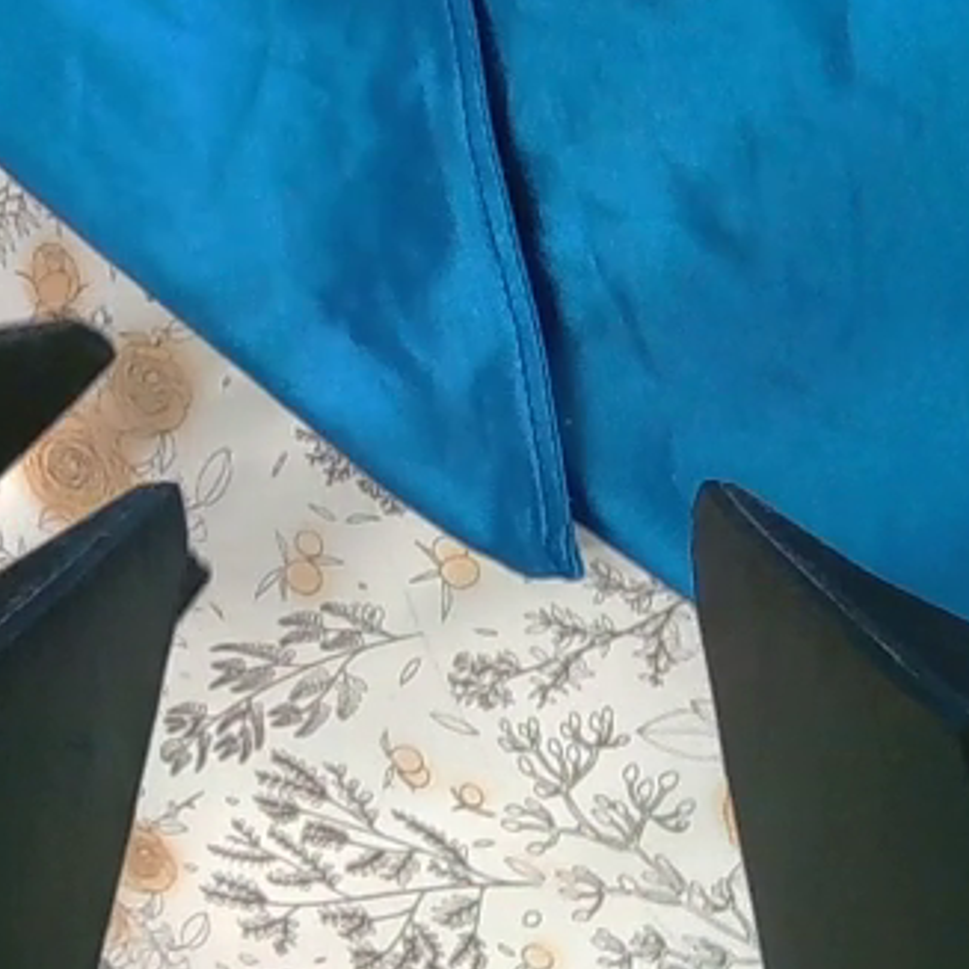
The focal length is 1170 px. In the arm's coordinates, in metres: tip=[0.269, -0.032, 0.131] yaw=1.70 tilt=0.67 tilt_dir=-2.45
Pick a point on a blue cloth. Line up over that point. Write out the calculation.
Blue cloth: pixel (594, 51)
Where the gripper would land: (655, 290)
Gap right in the picture ~ -0.015 m
Gap up in the picture ~ 0.049 m
Picture right, in the arm's axes = (cos(yaw), sin(yaw)) = (cos(1.70), sin(1.70)) = (-0.129, 0.992)
Picture up, in the arm's axes = (-sin(yaw), cos(yaw)) = (-0.992, -0.129)
Move = gap right * picture right + gap up * picture up = -0.015 * (-0.129, 0.992) + 0.049 * (-0.992, -0.129) = (-0.047, -0.021) m
Goal = tip + move = (0.269, -0.032) + (-0.047, -0.021) = (0.222, -0.053) m
Length of the move = sqrt((-0.047)**2 + (-0.021)**2) = 0.051 m
Lined up already (within 0.02 m)? 0.051 >= 0.02, so no
